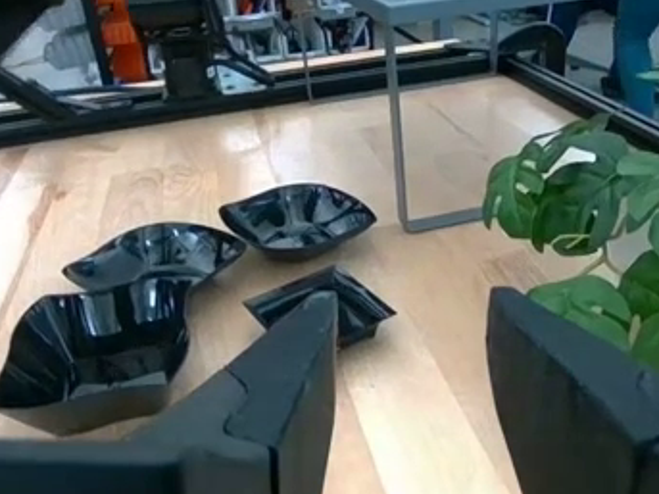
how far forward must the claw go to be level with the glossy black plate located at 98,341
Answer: 8 inches.
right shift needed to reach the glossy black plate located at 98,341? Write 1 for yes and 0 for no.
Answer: 0
